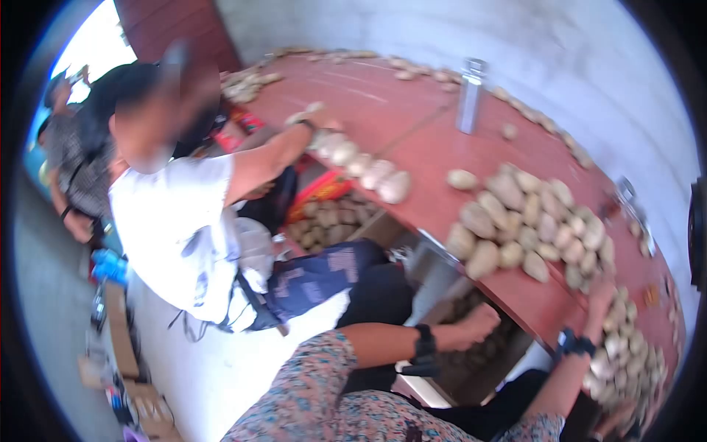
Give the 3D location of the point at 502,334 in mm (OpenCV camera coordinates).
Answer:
(474, 336, 606)

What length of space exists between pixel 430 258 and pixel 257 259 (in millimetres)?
632

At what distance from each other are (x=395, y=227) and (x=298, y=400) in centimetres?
59.5

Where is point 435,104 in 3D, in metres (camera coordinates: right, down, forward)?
(0.270, -0.485, 0.709)

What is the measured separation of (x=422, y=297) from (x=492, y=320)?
0.46 m

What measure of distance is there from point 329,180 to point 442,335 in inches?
26.31

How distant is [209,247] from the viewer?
40.7 cm

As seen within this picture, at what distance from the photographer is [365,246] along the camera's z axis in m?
0.47

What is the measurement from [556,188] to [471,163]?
24.9 cm

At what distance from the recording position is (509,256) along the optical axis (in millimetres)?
398

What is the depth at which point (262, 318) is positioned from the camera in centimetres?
53.5

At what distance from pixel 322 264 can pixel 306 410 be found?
1.060 ft

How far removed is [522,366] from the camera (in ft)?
1.32

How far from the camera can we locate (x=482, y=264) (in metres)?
0.40

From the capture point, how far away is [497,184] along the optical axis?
1.382ft

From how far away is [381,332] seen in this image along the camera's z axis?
32.7 centimetres

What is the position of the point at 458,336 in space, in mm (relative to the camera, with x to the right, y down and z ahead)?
(162, 170, 330)

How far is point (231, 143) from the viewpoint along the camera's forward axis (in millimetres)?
1143
